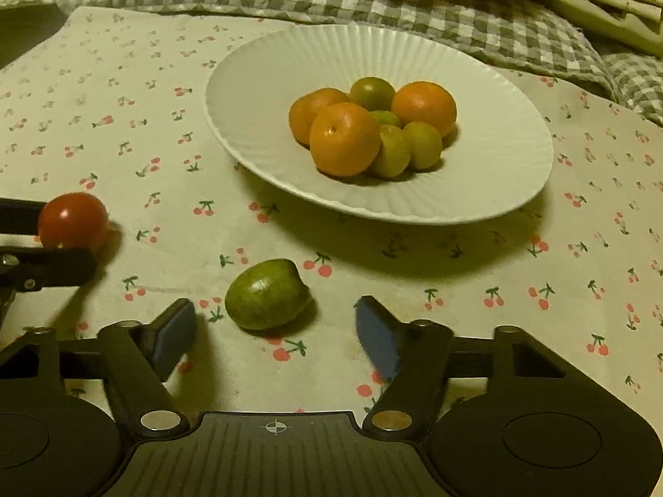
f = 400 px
Planning a pinch grasp on the green fruit at 267,294: how wide is it? 1.3 in.
Report the depth value at the green fruit at 267,294. 5.8 in.
Compute the depth of the white ribbed plate at 266,83 in camera coordinates. 9.8 in.
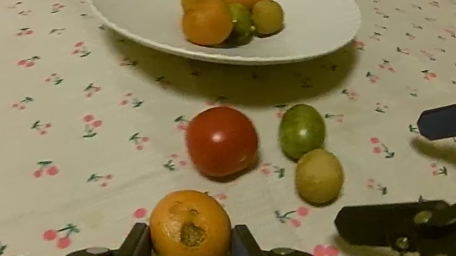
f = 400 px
Planning a pinch grasp on the red tomato at 222,140: how wide is it? 1.4 in.
Report the depth value at the yellow-green fruit at 318,175. 7.4 in.
Compute the depth of the orange tangerine at 190,231 in camera coordinates. 5.7 in.
